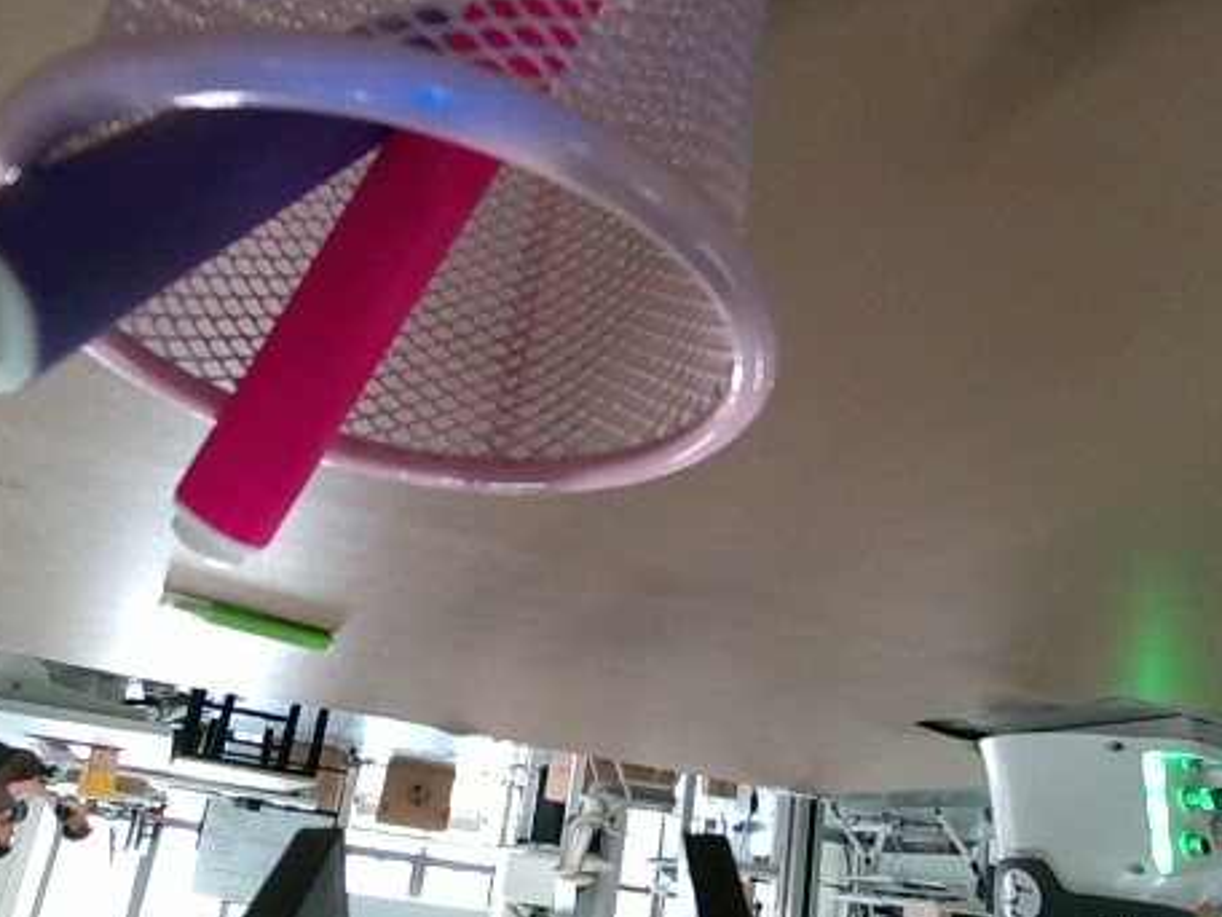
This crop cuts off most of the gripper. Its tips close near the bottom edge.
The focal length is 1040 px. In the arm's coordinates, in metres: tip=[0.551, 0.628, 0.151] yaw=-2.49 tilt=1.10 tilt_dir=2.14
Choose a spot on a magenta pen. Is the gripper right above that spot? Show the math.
Magenta pen: pixel (381, 266)
Going straight down, the gripper lands at: (639, 120)
Gap right in the image ≈ -0.024 m
Gap up in the image ≈ 0.067 m, ignoring height (the point only appears below the landing spot because of the viewpoint)
Image right, in the arm's axes = (cos(yaw), sin(yaw)) = (cos(-2.49), sin(-2.49)) = (-0.795, -0.606)
Image up, in the arm's axes = (-sin(yaw), cos(yaw)) = (0.606, -0.795)
Move = gap right * image right + gap up * image up = -0.024 * (-0.795, -0.606) + 0.067 * (0.606, -0.795) = (0.060, -0.039) m
Goal = tip + move = (0.551, 0.628) + (0.060, -0.039) = (0.611, 0.589) m
Length of the move = sqrt(0.060^2 + (-0.039)^2) = 0.072 m
Lined up (within 0.02 m)? 0.072 >= 0.02, so no
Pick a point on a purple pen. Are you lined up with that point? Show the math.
Purple pen: pixel (124, 229)
Going straight down, the gripper lands at: (639, 120)
Gap right in the image ≈ -0.038 m
Gap up in the image ≈ 0.097 m, ignoring height (the point only appears below the landing spot because of the viewpoint)
Image right, in the arm's axes = (cos(yaw), sin(yaw)) = (cos(-2.49), sin(-2.49)) = (-0.795, -0.606)
Image up, in the arm's axes = (-sin(yaw), cos(yaw)) = (0.606, -0.795)
Move = gap right * image right + gap up * image up = -0.038 * (-0.795, -0.606) + 0.097 * (0.606, -0.795) = (0.089, -0.054) m
Goal = tip + move = (0.551, 0.628) + (0.089, -0.054) = (0.640, 0.574) m
Length of the move = sqrt(0.089^2 + (-0.054)^2) = 0.104 m
Lined up (within 0.02 m)? 0.104 >= 0.02, so no
